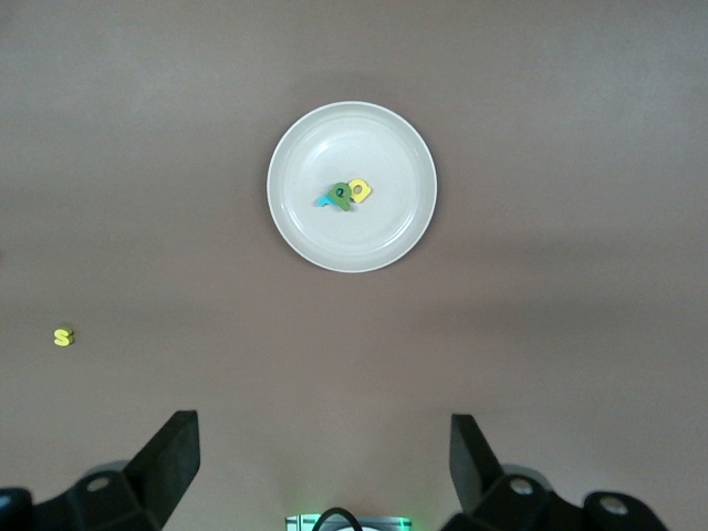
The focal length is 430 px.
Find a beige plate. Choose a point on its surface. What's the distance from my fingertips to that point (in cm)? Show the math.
Where the fingertips would meet: pixel (328, 423), depth ≈ 16.4 cm
Beige plate: pixel (321, 143), depth ≈ 50.5 cm
Forward = object depth - fingertip depth = 50.5 - 16.4 = 34.1 cm
Right of the fingertips ≈ -3.1 cm
Down from the fingertips ≈ -20.6 cm
Total distance = √(forward² + right² + down²) = √(34.1² + (-3.1)² + (-20.6)²) = 40.0 cm
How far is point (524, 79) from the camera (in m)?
0.487
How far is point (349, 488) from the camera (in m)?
0.648
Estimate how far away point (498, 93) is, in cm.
49.1
